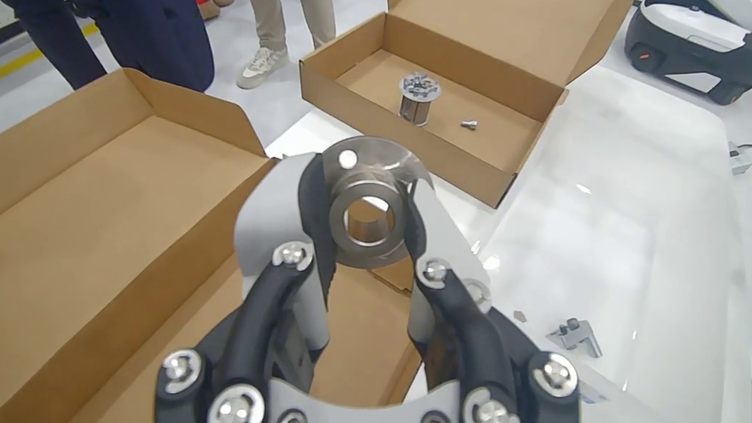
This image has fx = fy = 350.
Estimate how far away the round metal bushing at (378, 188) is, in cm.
13.8
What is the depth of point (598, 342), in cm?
33.0
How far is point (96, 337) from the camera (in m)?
0.250
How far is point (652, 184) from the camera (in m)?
0.464
